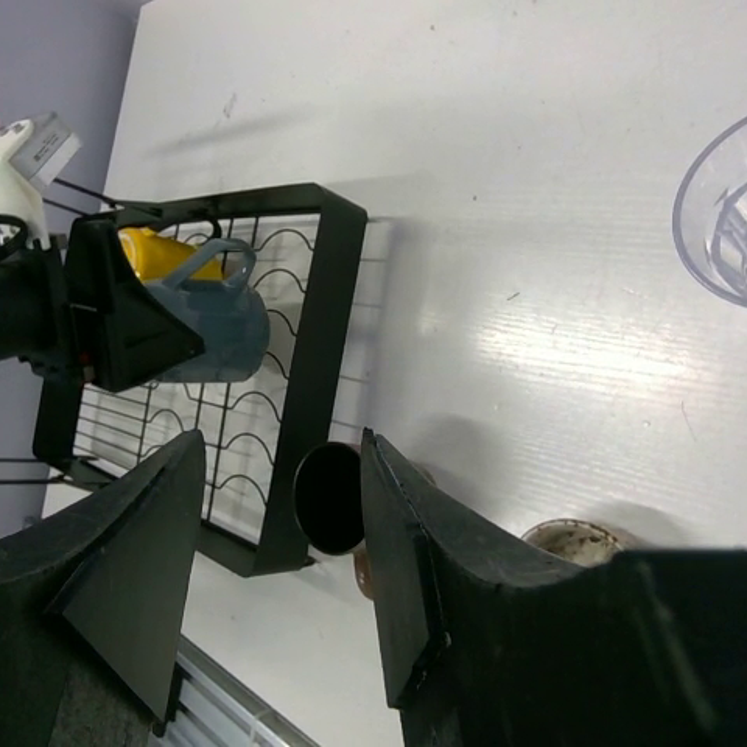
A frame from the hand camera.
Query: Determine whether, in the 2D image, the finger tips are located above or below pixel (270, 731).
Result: Above
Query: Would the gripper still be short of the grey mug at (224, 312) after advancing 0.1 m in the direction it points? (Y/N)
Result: Y
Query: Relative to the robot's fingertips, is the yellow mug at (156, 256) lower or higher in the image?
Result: Higher
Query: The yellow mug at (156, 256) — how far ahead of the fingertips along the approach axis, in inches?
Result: Approximately 12.7 in
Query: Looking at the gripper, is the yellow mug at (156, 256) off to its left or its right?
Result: Left
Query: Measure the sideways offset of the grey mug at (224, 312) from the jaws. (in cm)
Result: Left 5.3 cm
